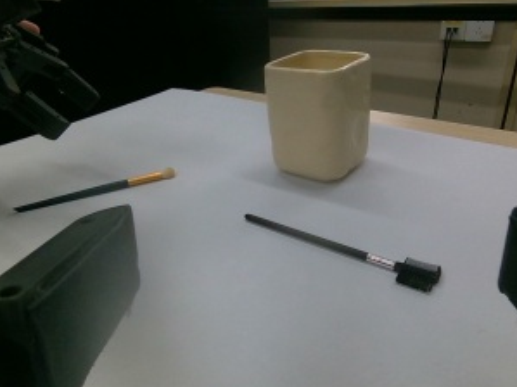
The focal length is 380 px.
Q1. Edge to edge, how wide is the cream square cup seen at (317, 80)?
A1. 98 millimeters

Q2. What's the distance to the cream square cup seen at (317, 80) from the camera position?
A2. 314 millimeters

